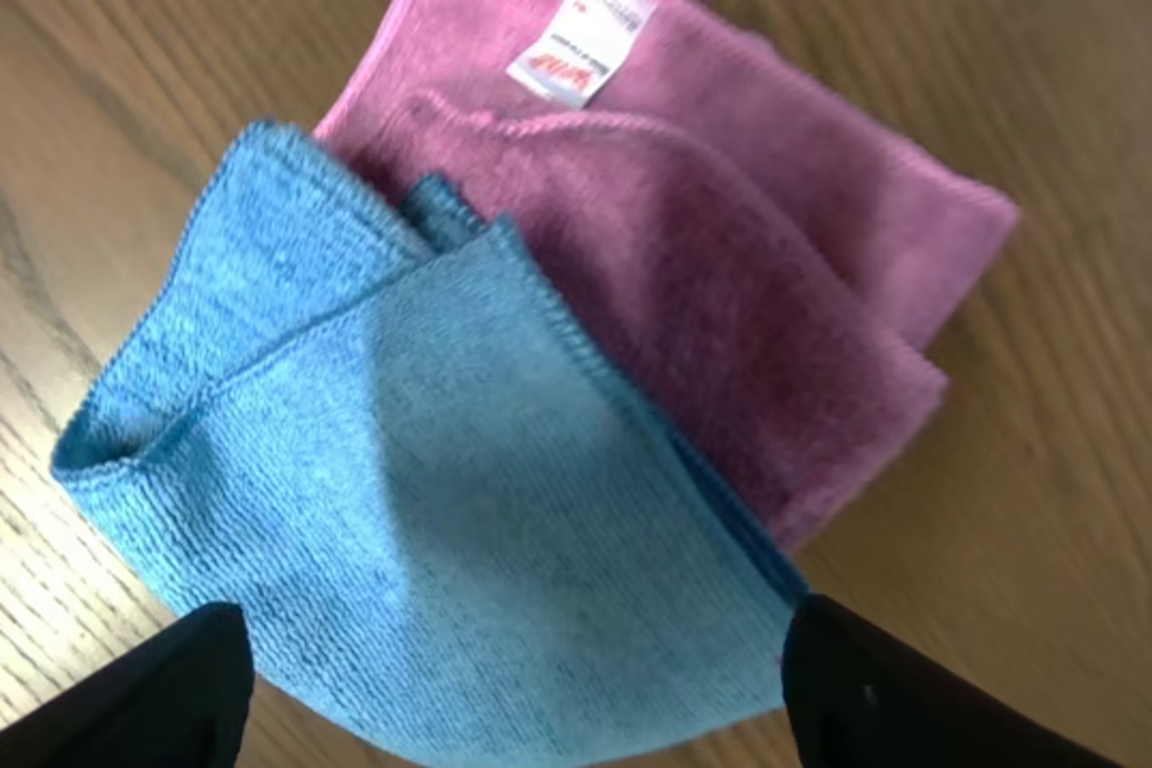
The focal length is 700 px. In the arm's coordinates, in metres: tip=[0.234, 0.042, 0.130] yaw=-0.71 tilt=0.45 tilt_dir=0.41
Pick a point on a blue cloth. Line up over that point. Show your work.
Blue cloth: pixel (367, 460)
Where the gripper would land: (438, 519)
Offset right in the picture ≈ -0.017 m
Offset up in the picture ≈ 0.013 m
Picture right, in the arm's axes = (cos(yaw), sin(yaw)) = (cos(-0.71), sin(-0.71)) = (0.758, -0.652)
Picture up, in the arm's axes = (-sin(yaw), cos(yaw)) = (0.652, 0.758)
Move = offset right × picture right + offset up × picture up = -0.017 × (0.758, -0.652) + 0.013 × (0.652, 0.758) = (-0.004, 0.021) m
Target = tip + move = (0.234, 0.042) + (-0.004, 0.021) = (0.230, 0.063) m
Length of the move = √((-0.004)² + 0.021²) = 0.021 m
Lined up already (within 0.02 m)? 0.021 ≥ 0.02, so no
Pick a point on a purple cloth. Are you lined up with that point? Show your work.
Purple cloth: pixel (764, 247)
Where the gripper would land: (438, 519)
Offset right in the picture ≈ 0.082 m
Offset up in the picture ≈ 0.066 m
Picture right, in the arm's axes = (cos(yaw), sin(yaw)) = (cos(-0.71), sin(-0.71)) = (0.758, -0.652)
Picture up, in the arm's axes = (-sin(yaw), cos(yaw)) = (0.652, 0.758)
Move = offset right × picture right + offset up × picture up = 0.082 × (0.758, -0.652) + 0.066 × (0.652, 0.758) = (0.105, -0.003) m
Target = tip + move = (0.234, 0.042) + (0.105, -0.003) = (0.339, 0.039) m
Length of the move = √(0.105² + (-0.003)²) = 0.105 m
Lined up (within 0.02 m)? 0.105 ≥ 0.02, so no
